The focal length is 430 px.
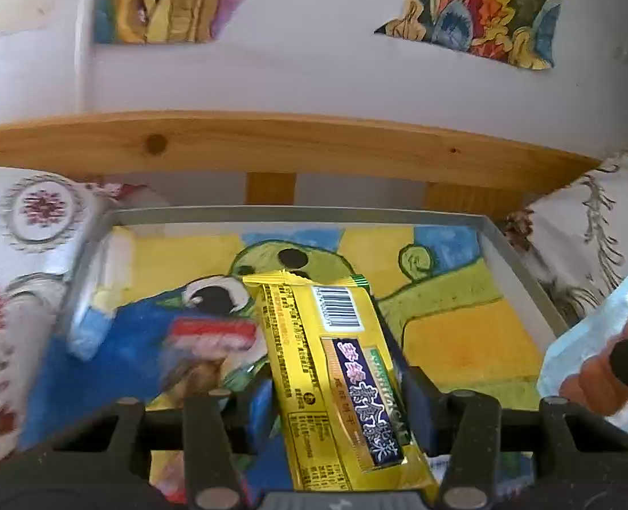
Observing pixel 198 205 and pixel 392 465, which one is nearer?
pixel 392 465

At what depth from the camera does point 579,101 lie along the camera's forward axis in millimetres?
469

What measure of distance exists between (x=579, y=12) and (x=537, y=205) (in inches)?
11.83

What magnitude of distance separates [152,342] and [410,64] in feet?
1.223

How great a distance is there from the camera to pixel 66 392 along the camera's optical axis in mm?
208

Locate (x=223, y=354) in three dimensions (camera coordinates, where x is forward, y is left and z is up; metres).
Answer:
(0.262, 0.059, -0.063)

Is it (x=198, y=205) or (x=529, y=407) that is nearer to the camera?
(x=529, y=407)

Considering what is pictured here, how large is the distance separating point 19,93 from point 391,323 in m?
0.436

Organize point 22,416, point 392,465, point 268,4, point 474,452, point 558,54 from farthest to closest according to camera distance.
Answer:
1. point 558,54
2. point 268,4
3. point 22,416
4. point 392,465
5. point 474,452

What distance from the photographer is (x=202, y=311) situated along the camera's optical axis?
30.0 centimetres

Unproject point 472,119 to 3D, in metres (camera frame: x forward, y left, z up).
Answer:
(0.461, -0.185, 0.163)

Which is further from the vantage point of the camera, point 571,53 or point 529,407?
point 571,53

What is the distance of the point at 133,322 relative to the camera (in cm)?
28.2

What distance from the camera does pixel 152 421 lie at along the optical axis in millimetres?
89

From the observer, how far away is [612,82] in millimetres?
461

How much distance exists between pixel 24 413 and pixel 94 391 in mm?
51

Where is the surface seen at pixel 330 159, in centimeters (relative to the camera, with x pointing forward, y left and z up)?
(38.7, -1.5, 8.8)

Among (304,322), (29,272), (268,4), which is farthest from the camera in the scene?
(268,4)

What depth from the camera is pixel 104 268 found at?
30.2cm

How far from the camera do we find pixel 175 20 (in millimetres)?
354

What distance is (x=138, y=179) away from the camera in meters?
0.357

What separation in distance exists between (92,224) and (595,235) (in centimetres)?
43.3

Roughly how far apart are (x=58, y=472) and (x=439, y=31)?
48.4cm
